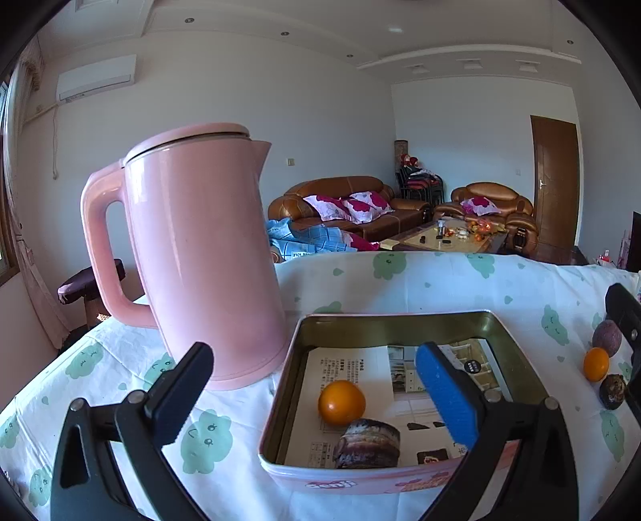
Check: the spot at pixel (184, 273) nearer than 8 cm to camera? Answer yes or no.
No
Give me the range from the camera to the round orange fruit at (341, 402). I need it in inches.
6.1 in
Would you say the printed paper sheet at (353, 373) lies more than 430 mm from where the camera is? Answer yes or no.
No
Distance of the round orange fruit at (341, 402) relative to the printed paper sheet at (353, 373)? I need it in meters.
0.061 m
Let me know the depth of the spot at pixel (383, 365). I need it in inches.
8.6 in
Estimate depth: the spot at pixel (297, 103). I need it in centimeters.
252.0 cm
